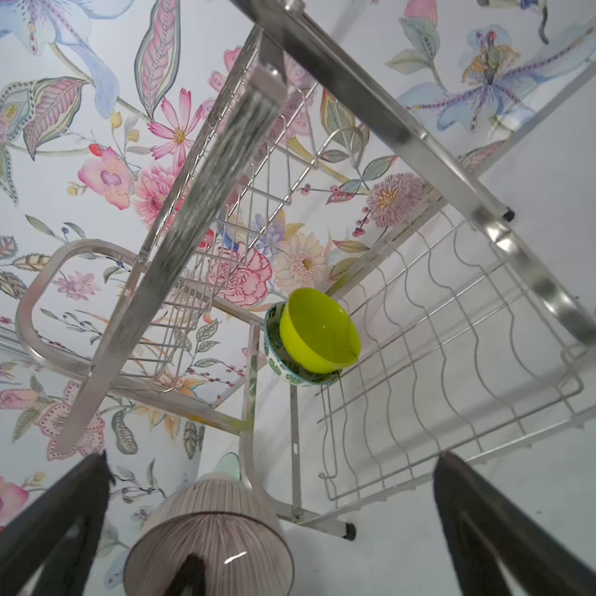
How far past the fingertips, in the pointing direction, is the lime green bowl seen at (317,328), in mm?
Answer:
about 317 mm
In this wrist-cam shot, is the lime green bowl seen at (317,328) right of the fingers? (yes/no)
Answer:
yes
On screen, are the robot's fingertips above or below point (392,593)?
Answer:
above
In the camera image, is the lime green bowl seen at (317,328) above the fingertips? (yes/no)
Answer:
yes
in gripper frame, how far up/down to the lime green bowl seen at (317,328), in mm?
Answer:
168 mm down
